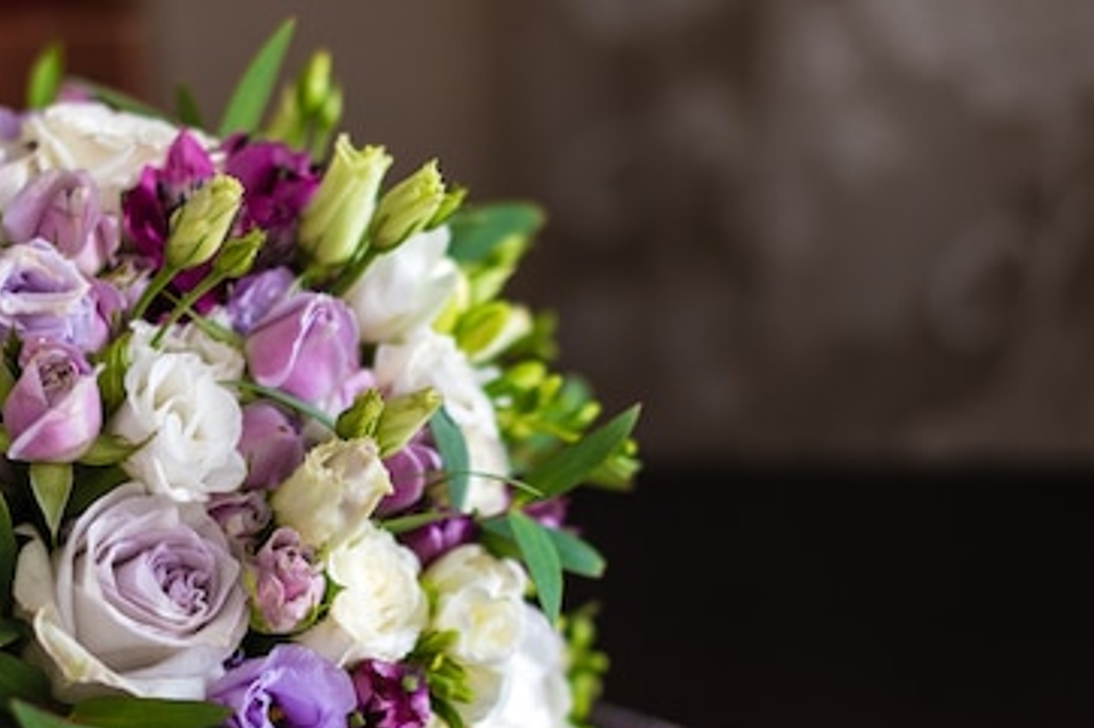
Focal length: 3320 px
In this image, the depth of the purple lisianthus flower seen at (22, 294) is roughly 79.2 centimetres.
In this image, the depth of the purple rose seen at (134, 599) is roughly 77.2 centimetres.
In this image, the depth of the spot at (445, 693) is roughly 81.1 centimetres.
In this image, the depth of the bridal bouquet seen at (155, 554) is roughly 77.5 centimetres.
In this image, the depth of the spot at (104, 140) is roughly 83.6 centimetres.
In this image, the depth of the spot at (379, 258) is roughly 82.6 centimetres.
